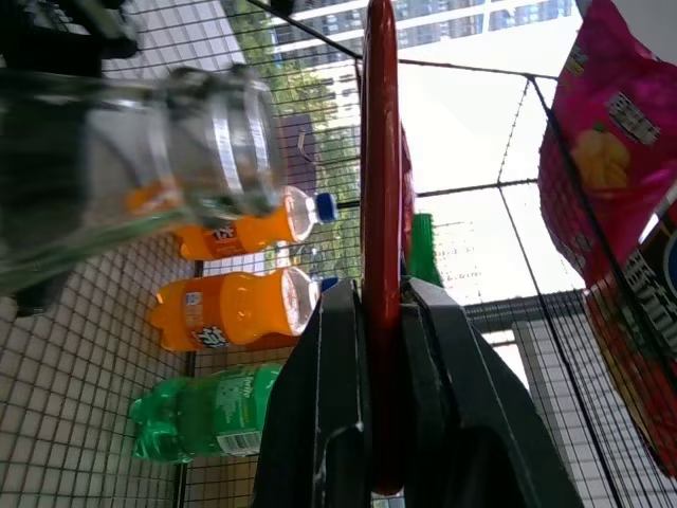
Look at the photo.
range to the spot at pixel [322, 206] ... 40 cm
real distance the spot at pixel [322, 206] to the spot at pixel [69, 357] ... 24 cm
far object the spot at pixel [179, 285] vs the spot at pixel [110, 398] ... the spot at pixel [179, 285]
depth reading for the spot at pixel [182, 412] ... 29 cm
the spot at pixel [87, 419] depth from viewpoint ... 26 cm
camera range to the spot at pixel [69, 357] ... 26 cm
